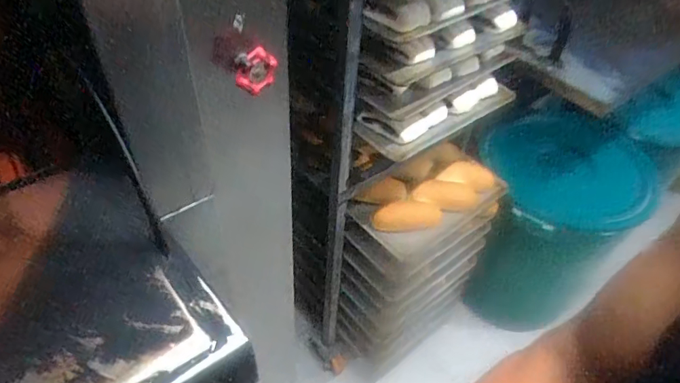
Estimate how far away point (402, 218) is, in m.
0.927
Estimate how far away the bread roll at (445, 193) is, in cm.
100.7
